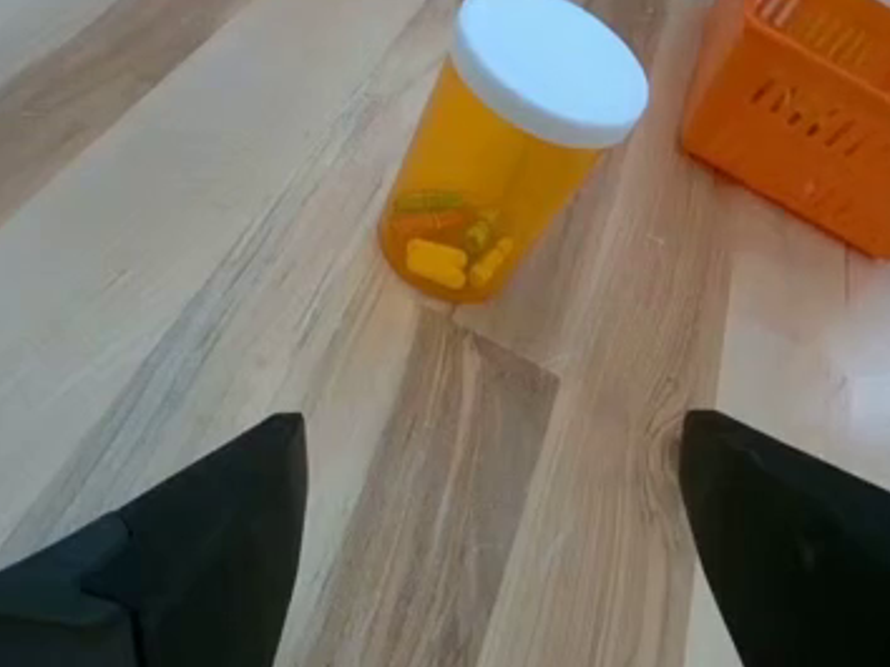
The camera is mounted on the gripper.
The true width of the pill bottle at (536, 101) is 3.9 cm.
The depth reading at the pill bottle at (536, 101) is 16.0 cm.
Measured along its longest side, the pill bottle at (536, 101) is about 7.6 cm.
